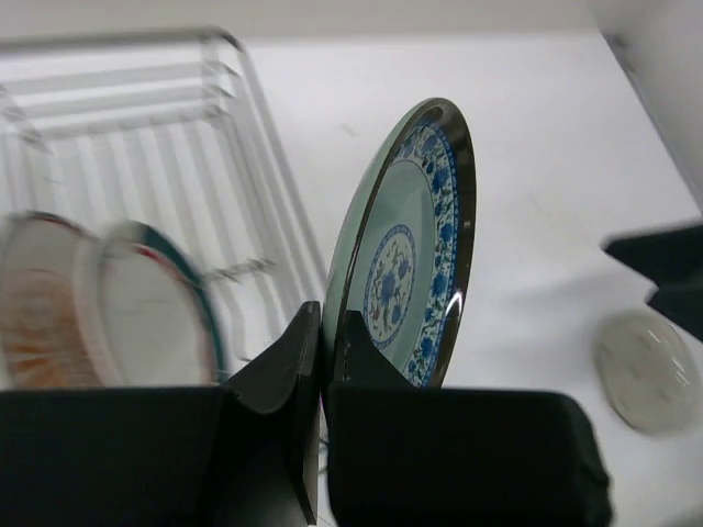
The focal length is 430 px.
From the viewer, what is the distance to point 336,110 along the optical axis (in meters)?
0.543

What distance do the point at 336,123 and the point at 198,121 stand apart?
16.4 centimetres

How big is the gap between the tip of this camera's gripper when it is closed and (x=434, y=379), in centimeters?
10.3

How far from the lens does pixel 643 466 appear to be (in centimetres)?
49.1

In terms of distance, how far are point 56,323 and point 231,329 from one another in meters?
0.157

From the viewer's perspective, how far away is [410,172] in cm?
18.5

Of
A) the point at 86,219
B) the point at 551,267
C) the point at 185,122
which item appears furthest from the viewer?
the point at 551,267

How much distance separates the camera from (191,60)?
0.514 m

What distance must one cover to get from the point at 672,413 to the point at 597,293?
0.547 ft

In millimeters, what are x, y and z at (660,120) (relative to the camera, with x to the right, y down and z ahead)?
(546, -260, 753)

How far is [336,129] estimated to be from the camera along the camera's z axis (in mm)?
534

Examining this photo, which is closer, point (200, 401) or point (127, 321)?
point (200, 401)

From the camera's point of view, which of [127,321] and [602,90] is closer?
[127,321]

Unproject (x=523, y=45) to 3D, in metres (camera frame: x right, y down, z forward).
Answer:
(0.271, -0.349, 0.673)

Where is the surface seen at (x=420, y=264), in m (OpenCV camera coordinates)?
(0.034, -0.002, 0.214)

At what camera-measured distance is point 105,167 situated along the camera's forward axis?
446 mm

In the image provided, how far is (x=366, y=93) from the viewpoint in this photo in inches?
22.17

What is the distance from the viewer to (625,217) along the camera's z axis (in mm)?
609

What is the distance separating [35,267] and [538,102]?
65.3 cm

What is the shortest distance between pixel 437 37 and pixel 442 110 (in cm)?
54.1

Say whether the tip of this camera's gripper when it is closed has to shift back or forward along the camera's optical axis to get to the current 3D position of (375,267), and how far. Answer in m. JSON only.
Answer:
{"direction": "forward", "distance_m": 0.026}

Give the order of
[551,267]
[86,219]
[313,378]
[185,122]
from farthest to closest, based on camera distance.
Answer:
[551,267]
[185,122]
[86,219]
[313,378]

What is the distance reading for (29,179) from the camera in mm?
422

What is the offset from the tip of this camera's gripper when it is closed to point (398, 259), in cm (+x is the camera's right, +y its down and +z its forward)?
(2.7, -2.0, 4.5)

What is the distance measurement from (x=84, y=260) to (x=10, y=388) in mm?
80

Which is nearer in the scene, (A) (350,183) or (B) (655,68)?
(A) (350,183)

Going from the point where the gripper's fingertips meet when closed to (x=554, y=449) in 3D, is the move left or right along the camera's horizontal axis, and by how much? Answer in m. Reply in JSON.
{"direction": "right", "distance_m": 0.021}
